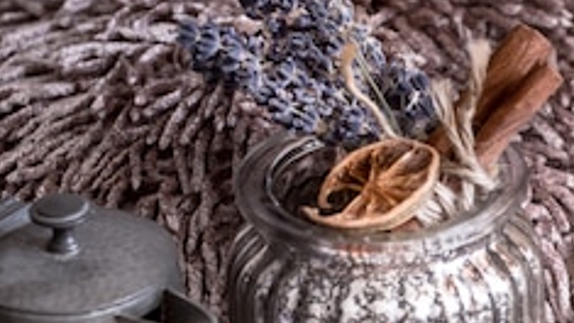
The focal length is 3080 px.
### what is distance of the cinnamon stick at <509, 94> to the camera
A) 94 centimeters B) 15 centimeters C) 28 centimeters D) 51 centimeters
A) 94 centimeters

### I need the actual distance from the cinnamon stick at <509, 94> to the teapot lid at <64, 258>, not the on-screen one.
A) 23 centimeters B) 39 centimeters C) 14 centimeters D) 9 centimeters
C) 14 centimeters

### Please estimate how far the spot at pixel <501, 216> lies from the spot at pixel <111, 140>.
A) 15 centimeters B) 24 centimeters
A) 15 centimeters

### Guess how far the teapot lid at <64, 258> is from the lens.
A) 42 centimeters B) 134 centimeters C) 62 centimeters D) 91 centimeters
D) 91 centimeters

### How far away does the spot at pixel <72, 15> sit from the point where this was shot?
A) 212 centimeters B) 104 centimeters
B) 104 centimeters

